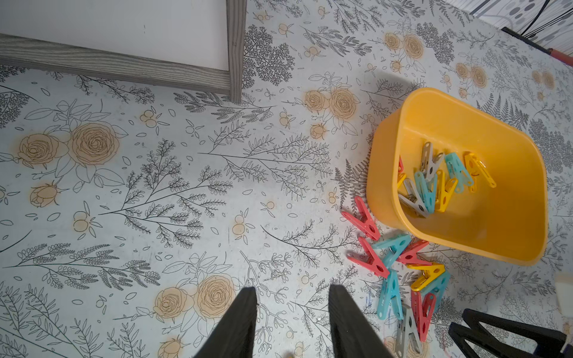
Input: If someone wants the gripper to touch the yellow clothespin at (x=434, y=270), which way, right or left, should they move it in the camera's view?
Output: right
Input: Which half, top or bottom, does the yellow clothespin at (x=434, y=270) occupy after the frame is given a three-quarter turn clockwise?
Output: top
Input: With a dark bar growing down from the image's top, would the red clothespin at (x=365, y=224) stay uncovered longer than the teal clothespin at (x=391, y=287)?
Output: no
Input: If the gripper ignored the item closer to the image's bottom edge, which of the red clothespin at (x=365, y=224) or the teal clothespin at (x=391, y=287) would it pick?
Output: the red clothespin
